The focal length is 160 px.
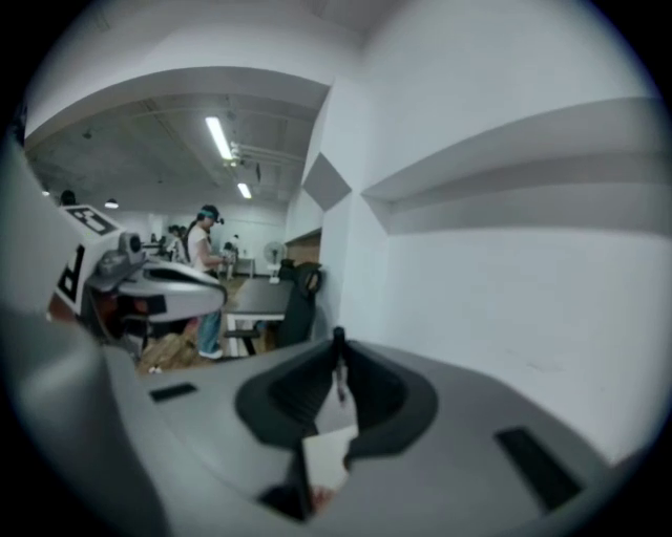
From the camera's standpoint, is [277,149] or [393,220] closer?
[393,220]

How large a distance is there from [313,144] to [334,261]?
0.63 m

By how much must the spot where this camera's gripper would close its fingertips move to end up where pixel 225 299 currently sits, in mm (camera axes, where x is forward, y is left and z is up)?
(35, 114, 17)

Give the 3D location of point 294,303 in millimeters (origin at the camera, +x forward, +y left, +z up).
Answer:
(861, 265, -220)

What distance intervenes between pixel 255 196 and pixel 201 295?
250.95 inches

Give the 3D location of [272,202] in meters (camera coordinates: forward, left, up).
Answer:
(5.387, 2.558, 2.301)

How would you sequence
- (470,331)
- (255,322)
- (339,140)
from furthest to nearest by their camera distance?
(255,322)
(339,140)
(470,331)

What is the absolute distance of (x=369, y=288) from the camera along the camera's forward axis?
655mm

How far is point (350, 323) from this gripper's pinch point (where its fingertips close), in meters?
0.57

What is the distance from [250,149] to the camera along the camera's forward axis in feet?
6.66

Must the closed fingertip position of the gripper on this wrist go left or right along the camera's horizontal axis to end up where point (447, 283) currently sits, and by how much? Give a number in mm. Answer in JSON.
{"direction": "right", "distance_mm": 312}

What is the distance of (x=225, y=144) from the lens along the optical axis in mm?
1891

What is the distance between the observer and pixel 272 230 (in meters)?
5.57

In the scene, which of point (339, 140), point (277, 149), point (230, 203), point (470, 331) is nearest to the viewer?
point (470, 331)

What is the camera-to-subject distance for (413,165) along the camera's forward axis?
346 millimetres

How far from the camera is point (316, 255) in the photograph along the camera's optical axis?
5.925 feet

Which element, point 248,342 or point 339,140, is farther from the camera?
point 248,342

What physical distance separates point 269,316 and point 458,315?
3.853ft

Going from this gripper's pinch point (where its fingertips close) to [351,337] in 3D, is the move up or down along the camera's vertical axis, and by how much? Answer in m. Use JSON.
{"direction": "down", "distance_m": 0.261}

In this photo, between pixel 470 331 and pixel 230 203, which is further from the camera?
pixel 230 203

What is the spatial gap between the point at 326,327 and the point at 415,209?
2.176 feet

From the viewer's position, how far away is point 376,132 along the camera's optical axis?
1.628 ft

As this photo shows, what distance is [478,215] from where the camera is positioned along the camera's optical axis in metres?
0.32

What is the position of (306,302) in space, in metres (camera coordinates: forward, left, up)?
(0.693, 0.159, -0.171)

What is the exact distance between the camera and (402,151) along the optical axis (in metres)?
0.37

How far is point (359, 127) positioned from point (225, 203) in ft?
20.15

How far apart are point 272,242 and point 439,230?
5840 millimetres
